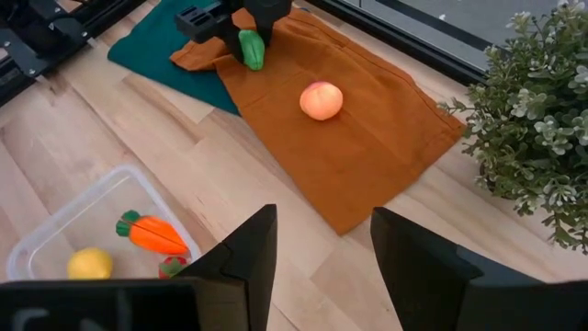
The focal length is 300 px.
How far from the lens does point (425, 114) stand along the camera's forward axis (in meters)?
0.40

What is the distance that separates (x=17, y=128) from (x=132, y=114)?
0.20m

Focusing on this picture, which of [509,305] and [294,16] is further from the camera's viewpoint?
[294,16]

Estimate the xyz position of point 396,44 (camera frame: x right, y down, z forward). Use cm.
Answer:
(16.2, -19.2, 46.1)

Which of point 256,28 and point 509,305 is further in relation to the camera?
point 256,28

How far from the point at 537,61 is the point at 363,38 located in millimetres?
299

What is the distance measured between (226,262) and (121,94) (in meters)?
0.52

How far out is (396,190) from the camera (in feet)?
1.21

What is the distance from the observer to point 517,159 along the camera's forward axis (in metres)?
0.25

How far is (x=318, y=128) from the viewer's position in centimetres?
41.5

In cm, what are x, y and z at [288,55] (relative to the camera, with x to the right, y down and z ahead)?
(-0.6, -17.5, 46.3)

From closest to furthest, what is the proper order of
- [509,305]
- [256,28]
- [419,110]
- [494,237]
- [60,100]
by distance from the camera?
[509,305]
[494,237]
[419,110]
[256,28]
[60,100]

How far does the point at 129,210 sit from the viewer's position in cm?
40.4

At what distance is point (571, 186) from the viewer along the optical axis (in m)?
0.22

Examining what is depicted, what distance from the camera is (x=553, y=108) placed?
0.21 meters

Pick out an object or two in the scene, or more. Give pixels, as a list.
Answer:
- small red strawberry (169, 268)

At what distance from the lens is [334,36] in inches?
18.92

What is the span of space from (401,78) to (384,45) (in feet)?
0.26
